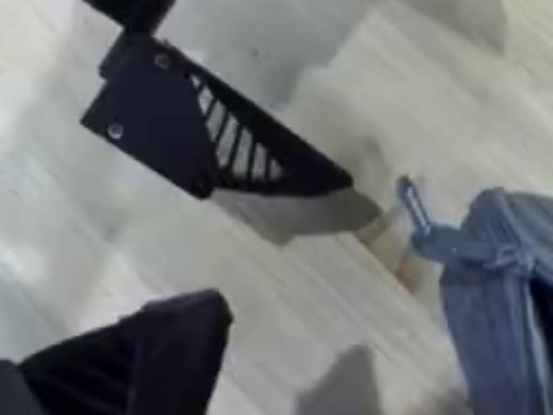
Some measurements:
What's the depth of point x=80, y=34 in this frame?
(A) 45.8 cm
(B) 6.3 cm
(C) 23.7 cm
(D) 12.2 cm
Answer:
A
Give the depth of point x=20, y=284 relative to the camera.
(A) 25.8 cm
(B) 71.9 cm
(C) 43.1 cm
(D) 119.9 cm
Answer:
C
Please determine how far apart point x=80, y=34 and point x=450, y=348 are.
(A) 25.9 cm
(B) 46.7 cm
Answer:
A
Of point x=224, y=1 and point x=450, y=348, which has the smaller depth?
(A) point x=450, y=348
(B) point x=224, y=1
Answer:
A
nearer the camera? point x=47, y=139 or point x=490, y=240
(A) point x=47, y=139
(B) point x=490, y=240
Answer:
B
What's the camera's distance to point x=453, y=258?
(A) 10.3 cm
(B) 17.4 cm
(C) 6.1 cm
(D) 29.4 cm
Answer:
D
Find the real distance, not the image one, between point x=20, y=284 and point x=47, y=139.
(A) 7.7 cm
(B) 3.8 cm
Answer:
A
